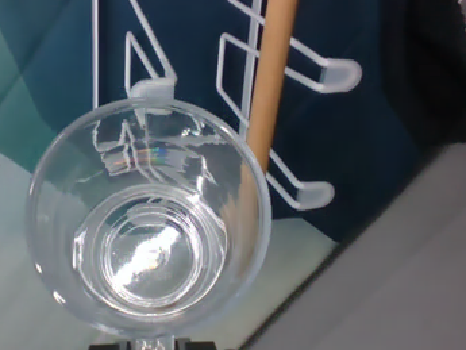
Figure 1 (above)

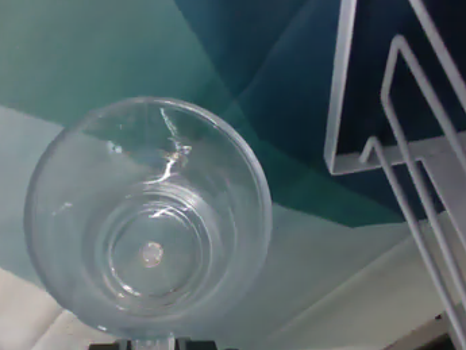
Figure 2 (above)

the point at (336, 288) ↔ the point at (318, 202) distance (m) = 0.138
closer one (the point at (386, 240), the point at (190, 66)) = point at (190, 66)
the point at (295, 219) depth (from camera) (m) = 0.439
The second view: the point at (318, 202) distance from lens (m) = 0.426
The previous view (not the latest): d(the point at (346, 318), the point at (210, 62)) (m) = 0.440
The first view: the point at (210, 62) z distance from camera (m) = 0.498
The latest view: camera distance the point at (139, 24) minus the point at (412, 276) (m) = -0.261
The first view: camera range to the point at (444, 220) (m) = 0.766
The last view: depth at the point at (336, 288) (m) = 0.535
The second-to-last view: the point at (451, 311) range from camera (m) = 0.748
